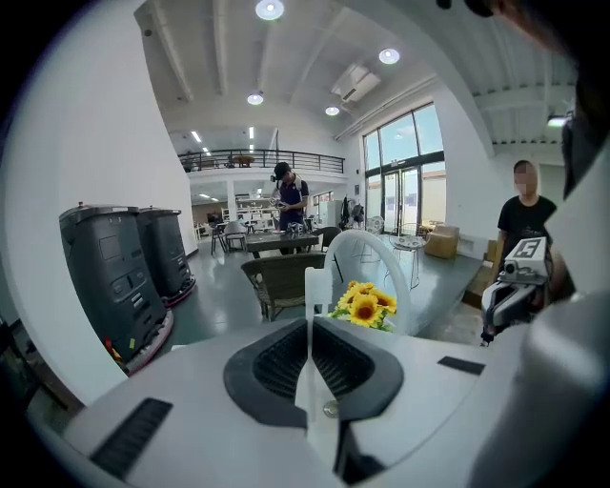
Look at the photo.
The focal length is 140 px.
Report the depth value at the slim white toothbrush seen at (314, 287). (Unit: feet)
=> roughly 0.3 feet
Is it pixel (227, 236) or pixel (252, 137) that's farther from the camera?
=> pixel (252, 137)
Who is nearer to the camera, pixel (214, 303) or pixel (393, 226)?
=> pixel (214, 303)
